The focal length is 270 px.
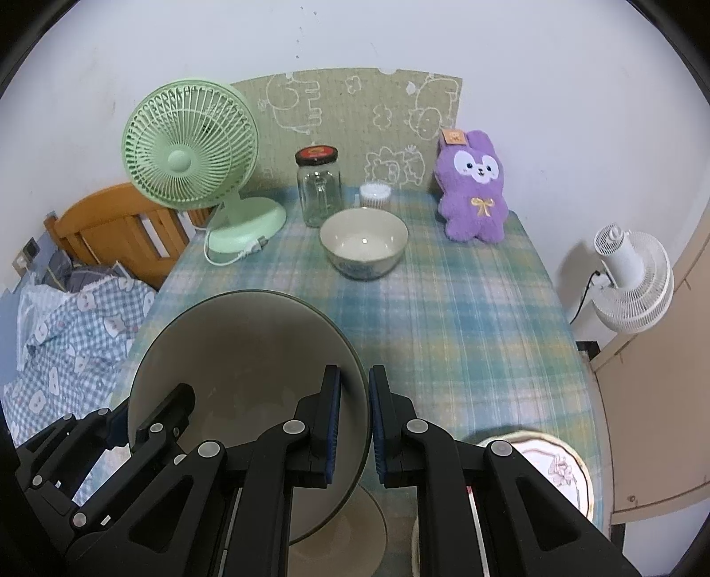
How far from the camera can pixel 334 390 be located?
0.10 meters

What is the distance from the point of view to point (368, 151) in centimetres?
49.2

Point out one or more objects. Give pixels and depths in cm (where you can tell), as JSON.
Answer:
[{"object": "plaid tablecloth", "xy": [466, 319], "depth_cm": 35.6}, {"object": "purple plush rabbit", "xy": [474, 187], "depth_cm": 40.6}, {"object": "glass jar", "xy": [319, 187]}, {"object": "table", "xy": [443, 310], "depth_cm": 36.6}, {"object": "green desk fan", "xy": [194, 154], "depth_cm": 27.2}, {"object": "floral plate", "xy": [558, 469], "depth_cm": 18.0}]

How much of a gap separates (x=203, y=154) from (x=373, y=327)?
0.32 meters

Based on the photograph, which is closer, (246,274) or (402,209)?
(246,274)

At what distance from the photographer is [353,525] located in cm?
18.2

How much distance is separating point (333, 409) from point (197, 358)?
99 mm

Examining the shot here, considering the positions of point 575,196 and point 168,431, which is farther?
point 575,196

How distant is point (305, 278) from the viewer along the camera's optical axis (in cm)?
41.1

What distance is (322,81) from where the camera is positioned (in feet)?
1.24

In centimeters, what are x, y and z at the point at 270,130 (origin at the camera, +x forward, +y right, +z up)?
(46.1, -17.0, 35.5)

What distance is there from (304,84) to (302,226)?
287 millimetres

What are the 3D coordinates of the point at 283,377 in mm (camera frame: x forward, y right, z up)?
(153, -41, -43)

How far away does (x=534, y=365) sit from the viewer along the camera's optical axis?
1.000 ft

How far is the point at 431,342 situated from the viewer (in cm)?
33.6

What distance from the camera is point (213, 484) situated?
52 millimetres

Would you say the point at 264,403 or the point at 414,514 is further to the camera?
the point at 414,514

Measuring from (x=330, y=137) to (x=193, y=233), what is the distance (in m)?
0.47
